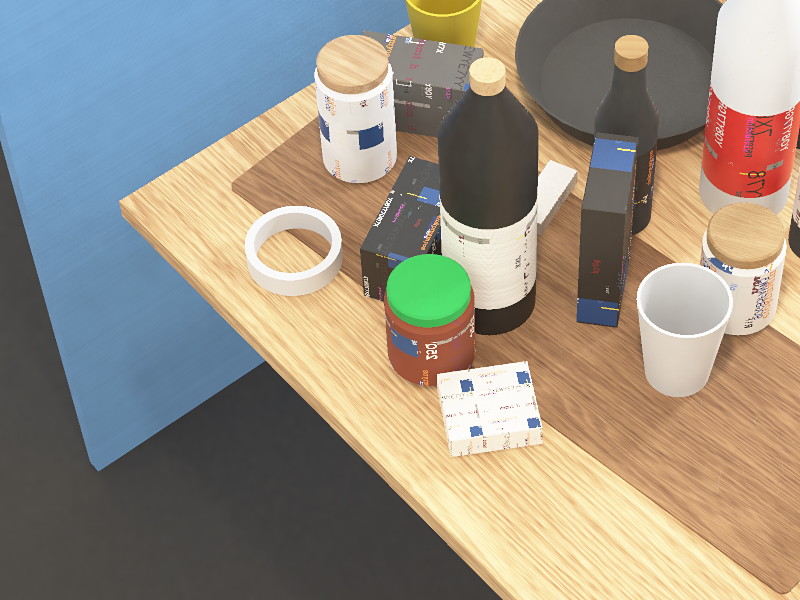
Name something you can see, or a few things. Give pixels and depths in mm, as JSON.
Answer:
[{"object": "block", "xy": [553, 191], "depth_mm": 2064}]

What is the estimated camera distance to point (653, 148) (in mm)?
1967

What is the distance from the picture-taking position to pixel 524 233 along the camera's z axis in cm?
188.3

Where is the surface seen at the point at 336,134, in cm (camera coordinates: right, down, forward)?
(-6.2, -16.1, 204.8)

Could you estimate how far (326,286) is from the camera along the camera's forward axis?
6.656 feet

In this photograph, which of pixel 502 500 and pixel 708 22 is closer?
pixel 502 500

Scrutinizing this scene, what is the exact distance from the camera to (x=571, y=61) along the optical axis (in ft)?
7.207

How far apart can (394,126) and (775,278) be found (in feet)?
1.357

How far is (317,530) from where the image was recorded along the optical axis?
272.3 centimetres

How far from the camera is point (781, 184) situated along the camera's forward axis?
202.5 centimetres

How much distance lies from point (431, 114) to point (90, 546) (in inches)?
35.52

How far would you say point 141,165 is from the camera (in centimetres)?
245.9

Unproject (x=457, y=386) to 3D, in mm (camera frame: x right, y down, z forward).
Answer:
(52, 79, 1913)

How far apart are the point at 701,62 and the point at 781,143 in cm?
24.3

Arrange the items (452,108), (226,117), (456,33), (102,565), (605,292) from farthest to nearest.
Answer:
(102,565)
(226,117)
(456,33)
(605,292)
(452,108)

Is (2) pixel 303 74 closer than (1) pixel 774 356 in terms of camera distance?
No

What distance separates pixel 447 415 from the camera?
189.3 cm

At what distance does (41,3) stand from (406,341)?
0.591 meters
